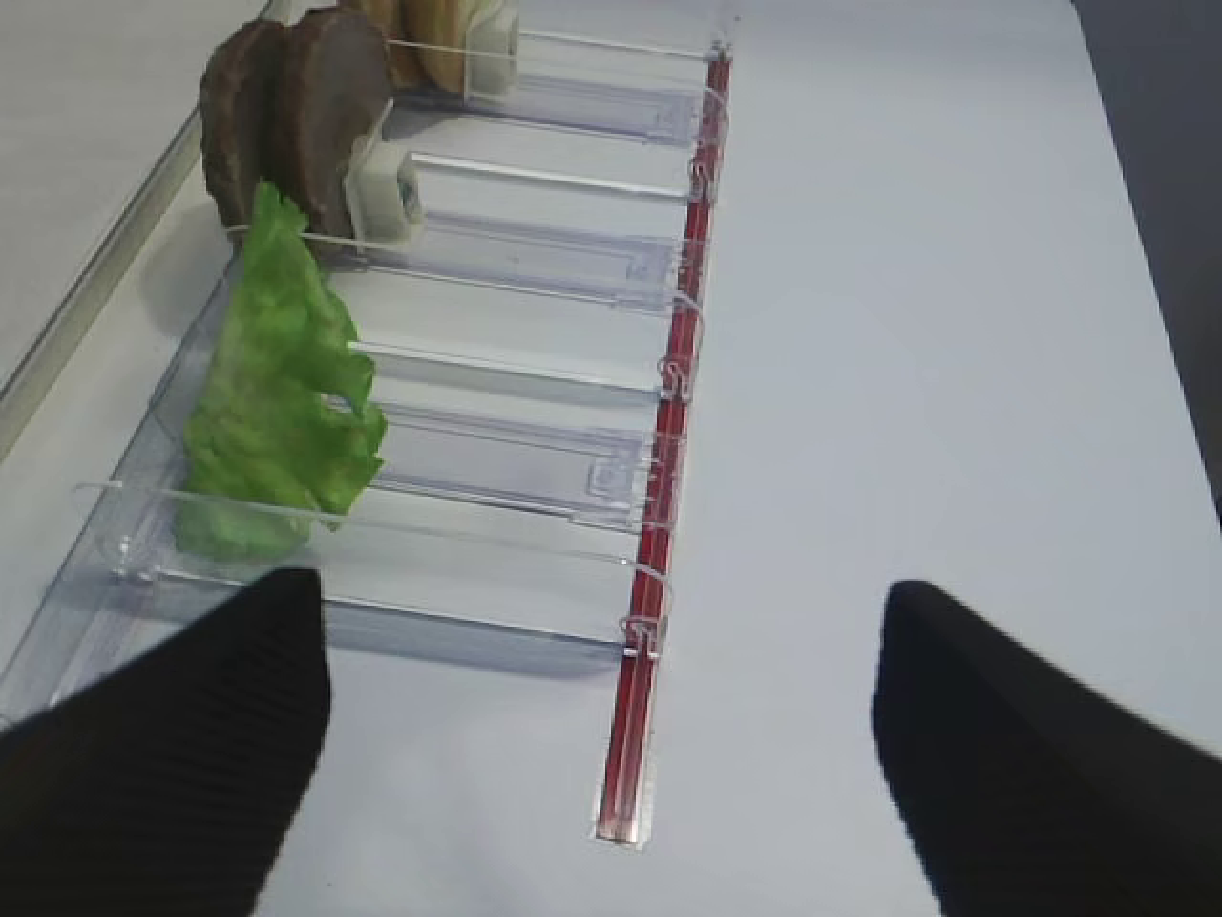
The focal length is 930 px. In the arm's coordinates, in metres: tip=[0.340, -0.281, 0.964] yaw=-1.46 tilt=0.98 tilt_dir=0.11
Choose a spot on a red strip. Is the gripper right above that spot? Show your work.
Red strip: at (659, 564)
Where the gripper would land: (606, 862)
Offset right in the picture ≈ 0.017 m
Offset up in the picture ≈ 0.093 m
Picture right, in the arm's axes = (cos(yaw), sin(yaw)) = (cos(-1.46), sin(-1.46)) = (0.111, -0.994)
Picture up, in the arm's axes = (-sin(yaw), cos(yaw)) = (0.994, 0.111)
Move = offset right * picture right + offset up * picture up = 0.017 * (0.111, -0.994) + 0.093 * (0.994, 0.111) = (0.094, -0.007) m
Target = tip + move = (0.340, -0.281) + (0.094, -0.007) = (0.434, -0.288) m
Length of the move = sqrt(0.094^2 + (-0.007)^2) = 0.094 m
Lined up (within 0.02 m)? 0.094 >= 0.02, so no
